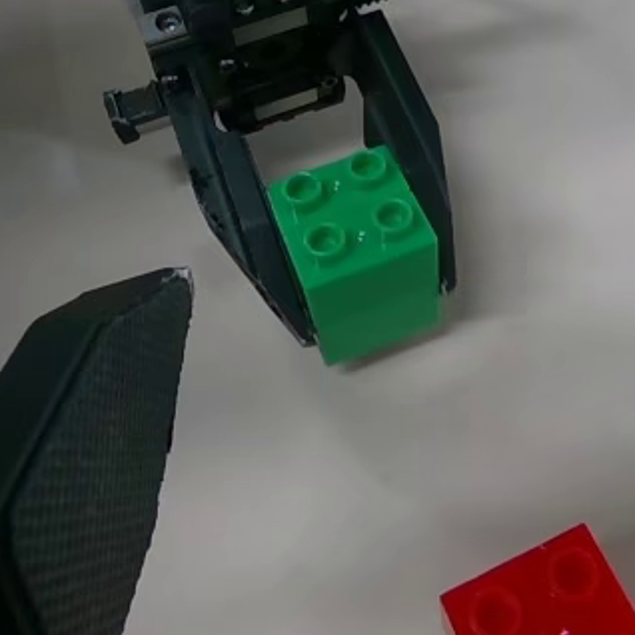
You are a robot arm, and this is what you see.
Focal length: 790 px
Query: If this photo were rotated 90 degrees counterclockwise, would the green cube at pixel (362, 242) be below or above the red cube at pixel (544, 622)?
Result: below
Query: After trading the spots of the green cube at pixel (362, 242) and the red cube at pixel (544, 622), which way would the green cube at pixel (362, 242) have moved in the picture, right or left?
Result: right
